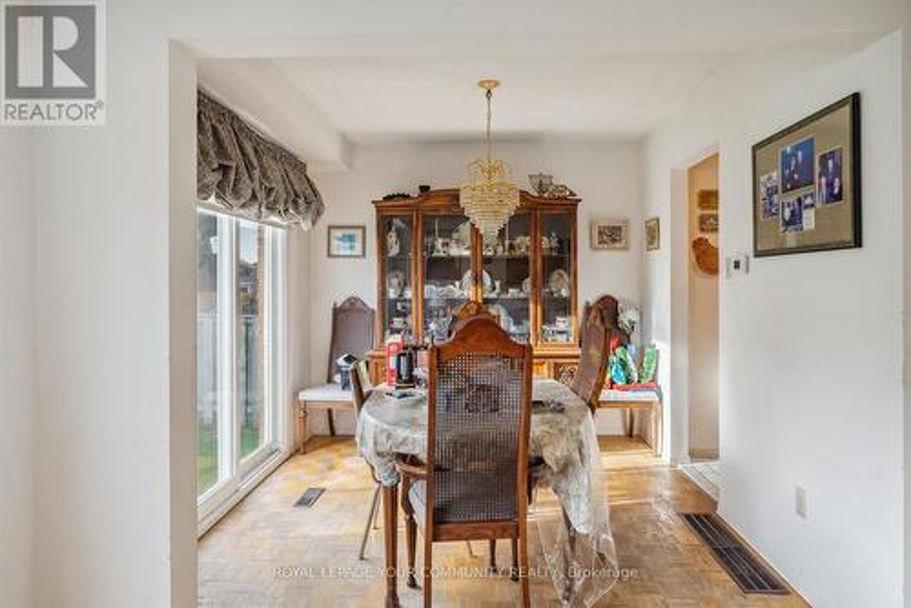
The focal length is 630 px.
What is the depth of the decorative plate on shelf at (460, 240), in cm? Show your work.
Edges: (464, 222), (464, 255)
True size ≈ 27.1 cm
Size in the image = 255 − 222 = 33 px
Distance = focal length × true size / size in the image = 630 × 27.1 / 33 = 517.4 cm
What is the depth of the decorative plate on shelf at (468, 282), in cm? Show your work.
Edges: (460, 285), (494, 285)
True size ≈ 27.6 cm
Size in the image = 494 − 460 = 34 px
Distance = focal length × true size / size in the image = 630 × 27.6 / 34 = 511.4 cm
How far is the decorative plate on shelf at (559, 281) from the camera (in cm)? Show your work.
Edges: (558, 268), (558, 296)
True size ≈ 22.5 cm
Size in the image = 296 − 268 = 28 px
Distance = focal length × true size / size in the image = 630 × 22.5 / 28 = 506.2 cm
